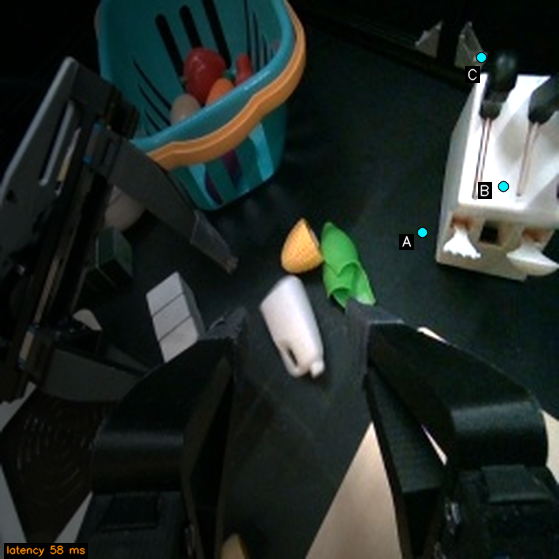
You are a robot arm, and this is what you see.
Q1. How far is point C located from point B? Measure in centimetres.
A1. 21.3 cm.

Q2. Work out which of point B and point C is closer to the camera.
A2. Point B.

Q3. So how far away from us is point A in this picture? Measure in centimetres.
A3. 33.4 cm.

